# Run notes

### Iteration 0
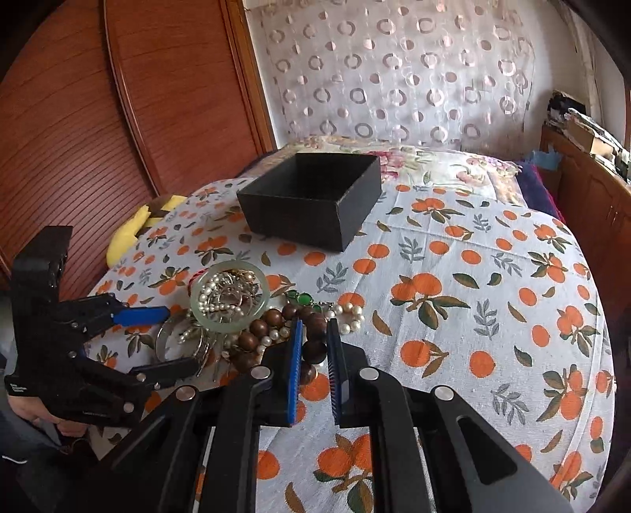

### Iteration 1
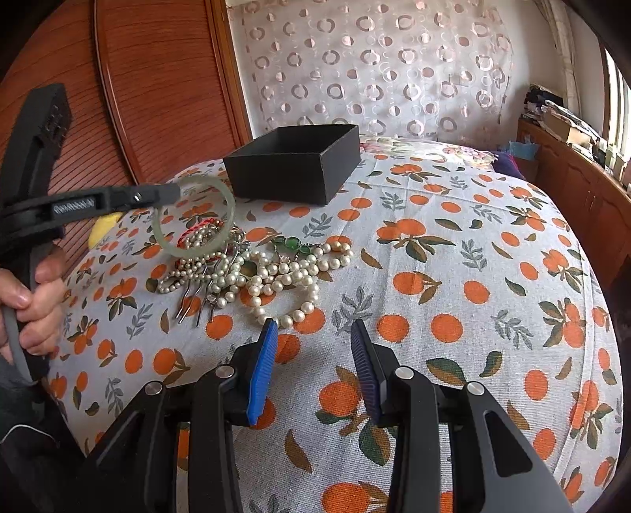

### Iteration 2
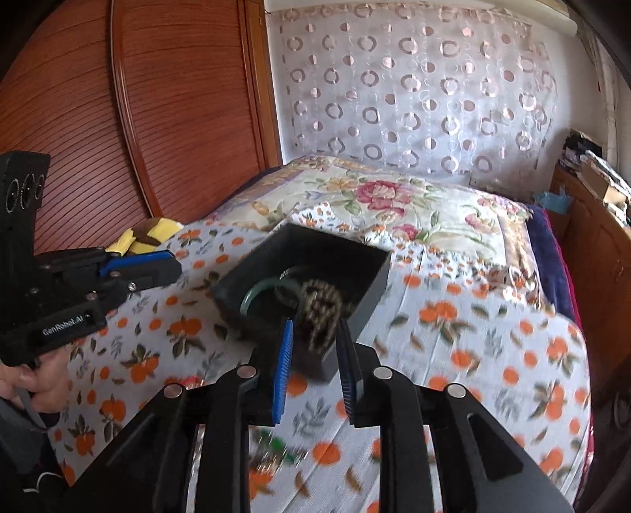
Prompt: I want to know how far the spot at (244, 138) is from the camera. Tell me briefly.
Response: Maybe 1.104 metres.

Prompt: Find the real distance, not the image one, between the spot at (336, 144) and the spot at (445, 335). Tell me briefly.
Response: About 2.083 metres.

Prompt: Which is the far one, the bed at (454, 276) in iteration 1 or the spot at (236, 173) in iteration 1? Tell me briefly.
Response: The spot at (236, 173) in iteration 1.

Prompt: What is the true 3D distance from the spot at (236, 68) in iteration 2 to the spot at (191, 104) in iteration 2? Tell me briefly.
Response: roughly 0.345 metres

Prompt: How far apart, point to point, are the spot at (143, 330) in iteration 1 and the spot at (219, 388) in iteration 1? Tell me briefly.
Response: Roughly 0.142 metres in a straight line.

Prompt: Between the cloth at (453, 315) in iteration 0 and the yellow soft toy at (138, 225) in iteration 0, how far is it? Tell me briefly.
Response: Roughly 0.701 metres in a straight line.

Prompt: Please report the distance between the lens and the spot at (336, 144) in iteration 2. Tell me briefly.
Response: Close to 1.951 metres.

